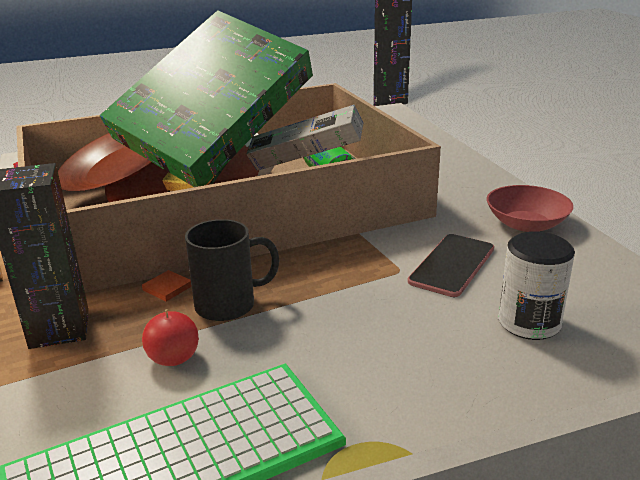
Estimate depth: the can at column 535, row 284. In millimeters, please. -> 755 mm
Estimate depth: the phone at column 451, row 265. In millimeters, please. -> 932 mm
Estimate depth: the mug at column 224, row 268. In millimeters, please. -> 807 mm
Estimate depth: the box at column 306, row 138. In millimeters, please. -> 1020 mm
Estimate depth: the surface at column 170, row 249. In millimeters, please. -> 926 mm
